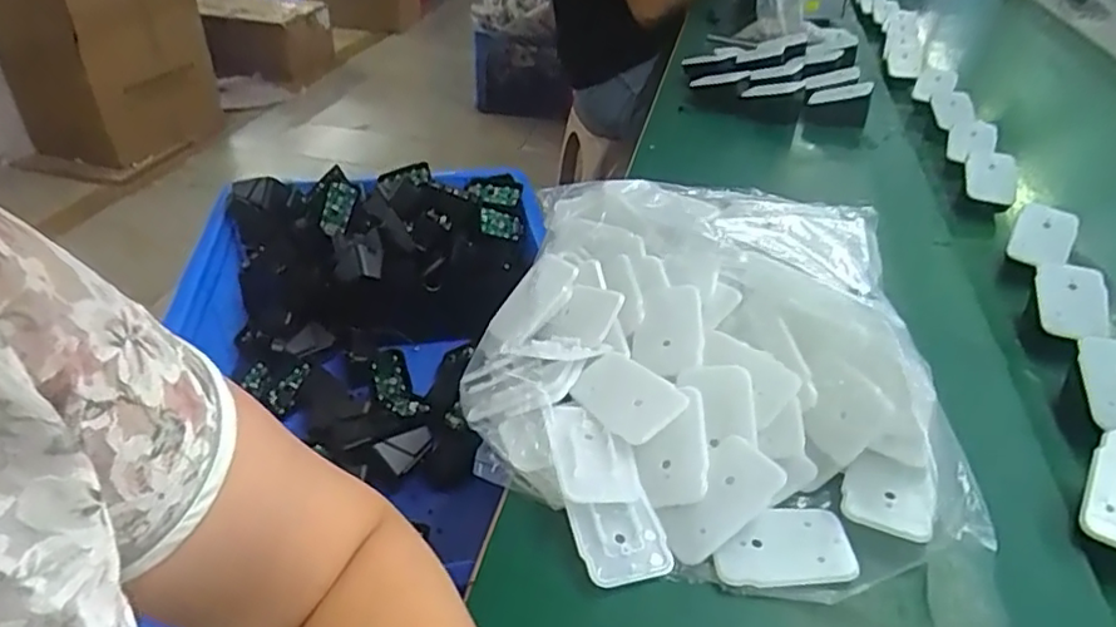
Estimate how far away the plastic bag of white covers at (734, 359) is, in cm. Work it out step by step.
Endpoints: (462, 392), (937, 392)
True span ≈ 30.0 cm
Span in the image = 937 - 462 = 475 px
Focal length ≈ 710 px
Depth = focal length · true span / span in the image = 710 · 30.0 / 475 = 44.8 cm
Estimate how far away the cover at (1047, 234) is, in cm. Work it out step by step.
Endpoints: (1013, 227), (1073, 246)
True span ≈ 5.2 cm
Span in the image = √((1073 - 1013)² + (246 - 227)²) = 63 px
Depth = focal length · true span / span in the image = 710 · 5.2 / 63 = 58.6 cm
